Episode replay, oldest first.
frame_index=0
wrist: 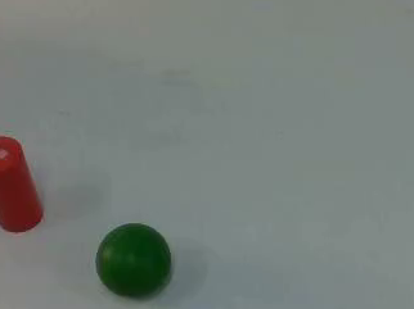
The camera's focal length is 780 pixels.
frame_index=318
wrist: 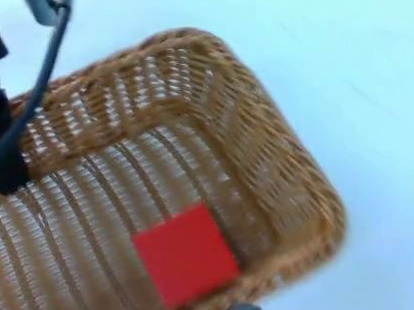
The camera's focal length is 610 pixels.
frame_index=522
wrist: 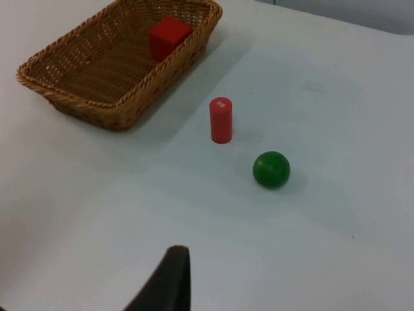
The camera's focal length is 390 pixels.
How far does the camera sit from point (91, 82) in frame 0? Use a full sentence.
The camera depth at point (91, 82) in frame 0 is 24.3 inches.

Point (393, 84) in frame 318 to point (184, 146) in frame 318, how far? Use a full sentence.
The direct distance between point (393, 84) in frame 318 and point (184, 146) in frame 318 works out to 8.3 inches.

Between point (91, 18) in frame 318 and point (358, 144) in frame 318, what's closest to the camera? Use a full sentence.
For point (91, 18) in frame 318 versus point (358, 144) in frame 318, closer to the camera is point (358, 144) in frame 318.

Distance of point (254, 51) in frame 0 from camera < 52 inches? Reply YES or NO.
YES.

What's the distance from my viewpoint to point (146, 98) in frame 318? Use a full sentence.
Point (146, 98) in frame 318 appears at a camera distance of 21.3 inches.

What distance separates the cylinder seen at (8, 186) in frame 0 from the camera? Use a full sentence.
The camera depth at the cylinder seen at (8, 186) in frame 0 is 18.9 inches.

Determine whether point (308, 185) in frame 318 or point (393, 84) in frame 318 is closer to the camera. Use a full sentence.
Between point (308, 185) in frame 318 and point (393, 84) in frame 318, the one that comes first in depth is point (308, 185) in frame 318.

